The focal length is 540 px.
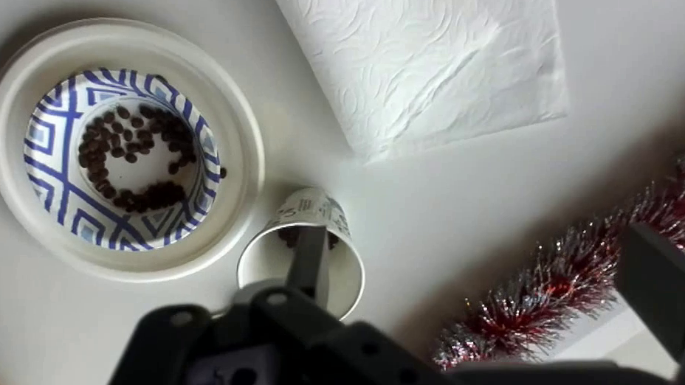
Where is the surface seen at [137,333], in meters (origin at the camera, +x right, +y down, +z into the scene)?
(-0.039, 0.027, 0.108)

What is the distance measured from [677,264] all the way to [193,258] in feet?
1.398

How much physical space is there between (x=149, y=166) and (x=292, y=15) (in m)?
0.186

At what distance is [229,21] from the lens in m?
0.437

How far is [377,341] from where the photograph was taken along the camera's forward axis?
9.5cm

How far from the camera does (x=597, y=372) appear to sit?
0.310ft

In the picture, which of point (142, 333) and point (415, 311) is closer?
point (142, 333)

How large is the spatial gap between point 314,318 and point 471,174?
0.392m

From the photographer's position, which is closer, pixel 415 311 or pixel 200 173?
pixel 200 173

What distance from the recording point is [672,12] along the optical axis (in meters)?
0.432

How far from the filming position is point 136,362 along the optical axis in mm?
99

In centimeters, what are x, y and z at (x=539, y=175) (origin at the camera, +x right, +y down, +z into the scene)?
(17.8, -1.5, 48.1)

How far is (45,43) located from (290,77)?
0.188 meters

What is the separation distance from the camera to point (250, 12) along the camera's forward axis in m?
0.435

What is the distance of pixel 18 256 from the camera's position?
20.06 inches

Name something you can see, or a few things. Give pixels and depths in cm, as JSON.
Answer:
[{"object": "blue-patterned paper bowl", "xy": [49, 143], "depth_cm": 44.8}]

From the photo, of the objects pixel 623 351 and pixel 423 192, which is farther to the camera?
pixel 623 351

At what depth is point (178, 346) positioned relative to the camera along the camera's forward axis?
0.335 feet
